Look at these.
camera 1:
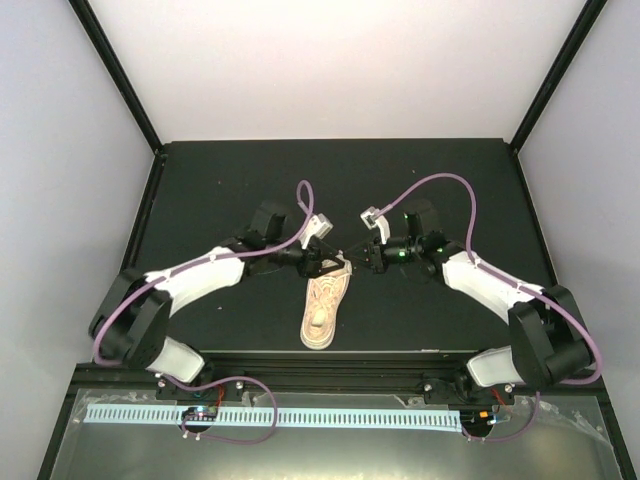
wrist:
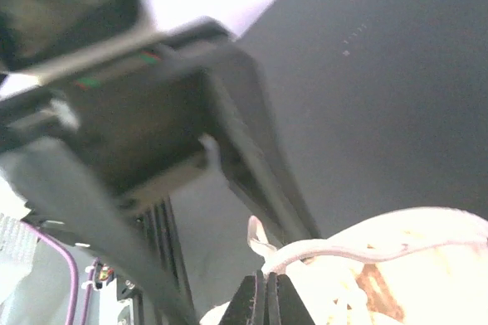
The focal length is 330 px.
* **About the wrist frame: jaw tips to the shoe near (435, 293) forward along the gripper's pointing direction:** 59 millimetres
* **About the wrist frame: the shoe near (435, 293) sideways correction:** right: 92 millimetres
